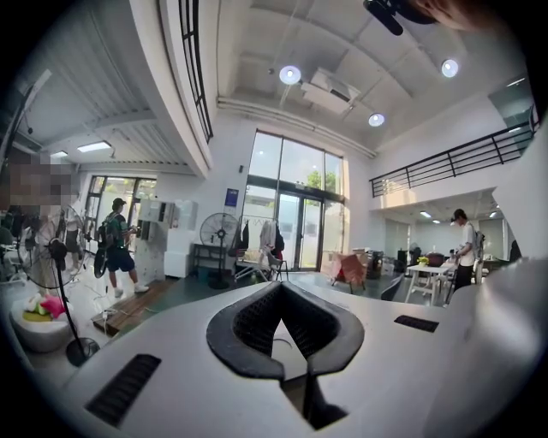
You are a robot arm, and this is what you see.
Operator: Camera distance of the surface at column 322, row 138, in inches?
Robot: 157.5 inches
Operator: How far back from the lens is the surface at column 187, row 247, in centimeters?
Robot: 232.7 centimeters
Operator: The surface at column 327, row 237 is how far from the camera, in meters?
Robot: 4.048 meters
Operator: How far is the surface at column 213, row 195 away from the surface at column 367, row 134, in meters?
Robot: 6.426 meters
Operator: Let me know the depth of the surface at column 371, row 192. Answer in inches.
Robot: 174.4 inches
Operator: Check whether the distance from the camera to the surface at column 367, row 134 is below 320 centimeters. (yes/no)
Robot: no
